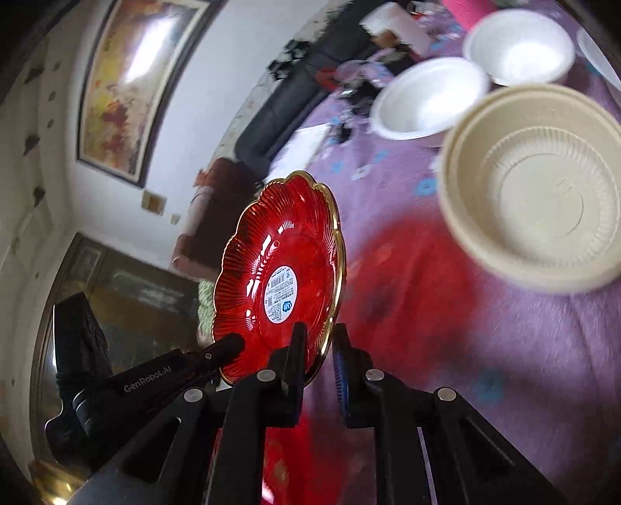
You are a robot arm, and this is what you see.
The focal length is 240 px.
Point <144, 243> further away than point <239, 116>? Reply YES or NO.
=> YES
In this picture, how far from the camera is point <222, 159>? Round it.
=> about 1.6 m
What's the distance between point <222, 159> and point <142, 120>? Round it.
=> about 0.8 m
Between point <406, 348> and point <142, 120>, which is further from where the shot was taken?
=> point <142, 120>
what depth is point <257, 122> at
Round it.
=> about 1.3 m
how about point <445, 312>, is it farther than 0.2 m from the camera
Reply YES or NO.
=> NO
